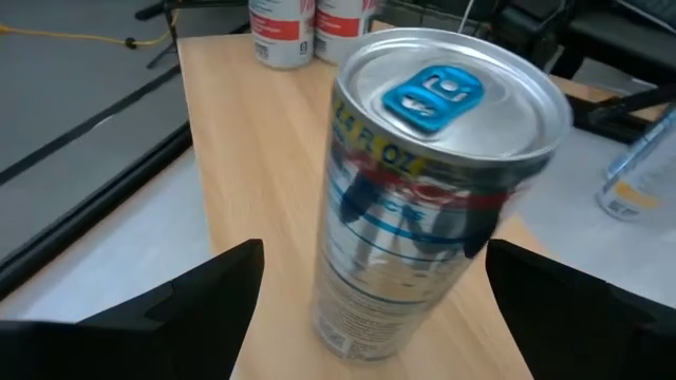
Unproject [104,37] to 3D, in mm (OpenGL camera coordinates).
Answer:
(-1493, 982, -2128)

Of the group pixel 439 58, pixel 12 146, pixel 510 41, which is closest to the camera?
pixel 439 58

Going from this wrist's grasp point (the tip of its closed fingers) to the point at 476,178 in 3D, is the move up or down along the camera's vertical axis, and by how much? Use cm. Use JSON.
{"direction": "up", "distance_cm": 2.2}

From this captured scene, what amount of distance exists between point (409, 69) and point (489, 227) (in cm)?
4.4

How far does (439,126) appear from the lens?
0.072 metres

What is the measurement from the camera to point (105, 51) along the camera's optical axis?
6.677 feet

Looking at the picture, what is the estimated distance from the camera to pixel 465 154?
0.067 metres

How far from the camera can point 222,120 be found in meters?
0.264

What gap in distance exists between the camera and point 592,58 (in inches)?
29.35

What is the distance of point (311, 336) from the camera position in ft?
0.547

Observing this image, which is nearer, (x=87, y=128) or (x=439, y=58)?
(x=439, y=58)

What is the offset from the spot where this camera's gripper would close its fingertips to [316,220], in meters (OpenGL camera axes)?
(-0.026, 0.003, -0.103)

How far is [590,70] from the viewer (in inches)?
30.95

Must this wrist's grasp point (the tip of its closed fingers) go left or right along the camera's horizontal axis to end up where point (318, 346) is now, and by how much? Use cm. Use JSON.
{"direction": "left", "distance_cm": 2.1}

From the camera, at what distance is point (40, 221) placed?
49.43 inches

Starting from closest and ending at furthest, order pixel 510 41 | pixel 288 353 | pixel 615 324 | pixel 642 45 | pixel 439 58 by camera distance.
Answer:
pixel 615 324 < pixel 439 58 < pixel 288 353 < pixel 510 41 < pixel 642 45

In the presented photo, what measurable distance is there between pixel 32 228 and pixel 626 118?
176.5 cm

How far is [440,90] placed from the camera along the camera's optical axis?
80mm

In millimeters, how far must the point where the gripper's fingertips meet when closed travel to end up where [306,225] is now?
105

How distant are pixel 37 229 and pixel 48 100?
83.8cm

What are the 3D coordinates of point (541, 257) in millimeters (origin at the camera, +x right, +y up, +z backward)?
(53, -17, -90)

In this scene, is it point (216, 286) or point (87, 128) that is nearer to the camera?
point (216, 286)

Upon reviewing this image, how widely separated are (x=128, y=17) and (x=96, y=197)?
2.605 metres

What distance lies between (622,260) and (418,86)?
464 mm

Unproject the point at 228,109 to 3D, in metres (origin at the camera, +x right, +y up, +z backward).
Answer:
(-0.090, 0.068, -0.274)

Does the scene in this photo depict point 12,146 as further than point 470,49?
Yes

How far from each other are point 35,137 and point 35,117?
0.159 m
